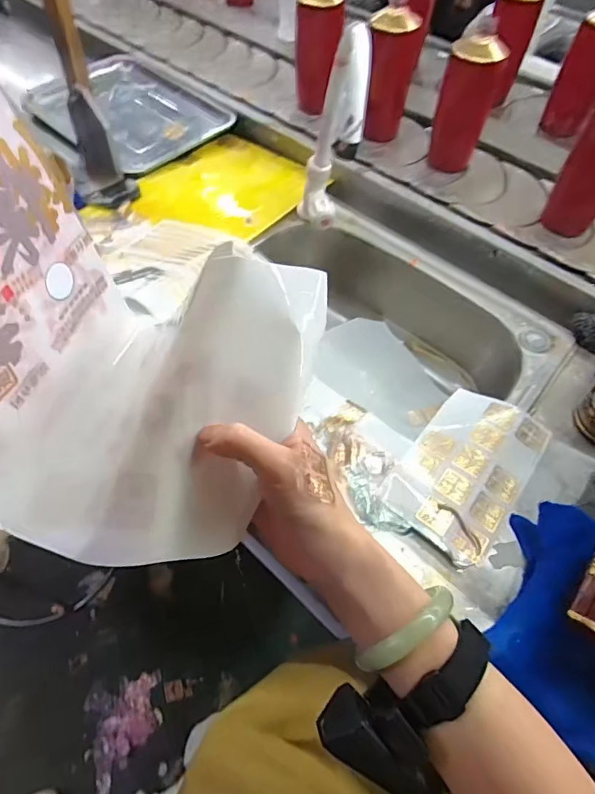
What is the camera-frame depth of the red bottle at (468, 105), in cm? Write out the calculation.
Opposite edges: (494, 16), (447, 174)
Actual size across the view ≈ 25.6 cm
Apparent size = √((494 - 447)² + (174 - 16)²) = 165 px
Focal length ≈ 460 px
Depth = focal length · actual size / apparent size = 460 · 25.6 / 165 = 71.4 cm
